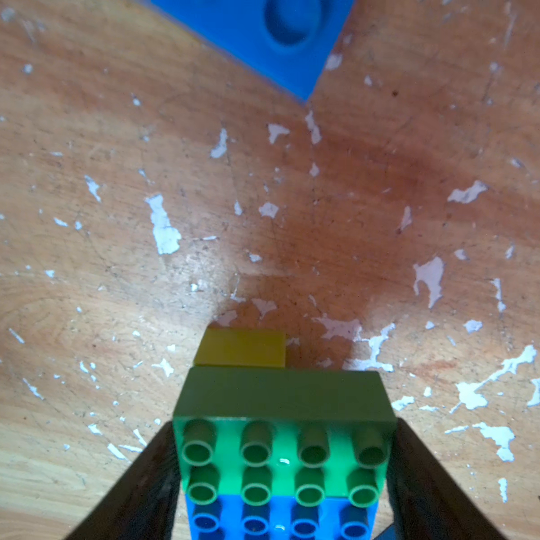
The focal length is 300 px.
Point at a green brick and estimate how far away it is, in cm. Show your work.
Pixel: (308, 415)
Edge pixels: (175, 434), (391, 438)
Size in pixels = √((391 − 175)² + (438 − 434)²) = 216 px
Actual size ≈ 5.7 cm
Distance = focal length × actual size / size in pixels = 300 × 5.7 / 216 = 7.9 cm
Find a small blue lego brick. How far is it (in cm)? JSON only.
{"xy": [290, 47], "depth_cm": 4.9}
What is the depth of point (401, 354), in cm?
12.4
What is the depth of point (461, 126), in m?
0.092
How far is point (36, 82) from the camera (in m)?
0.090
